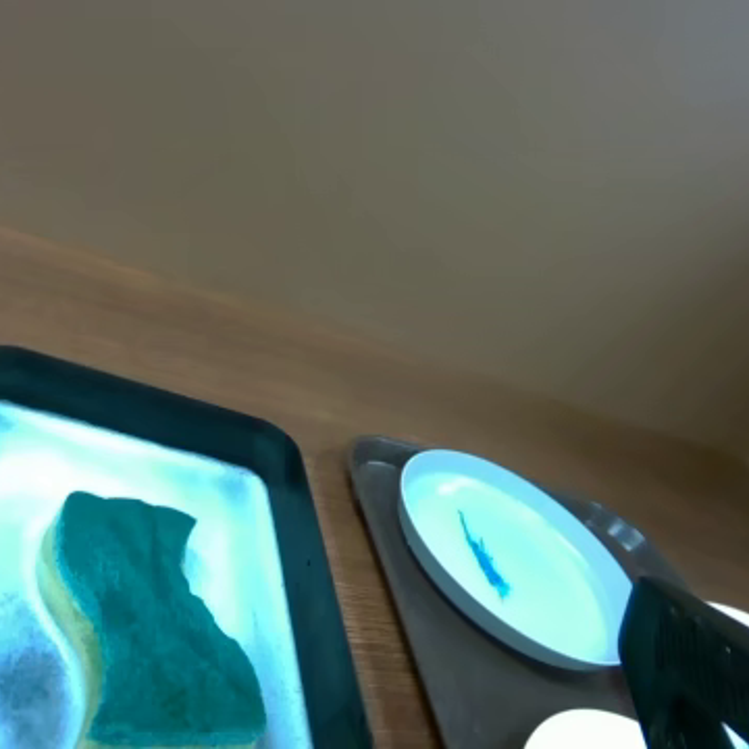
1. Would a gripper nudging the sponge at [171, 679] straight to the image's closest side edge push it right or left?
Left
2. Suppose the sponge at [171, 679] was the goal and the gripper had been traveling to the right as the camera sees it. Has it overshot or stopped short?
Overshot
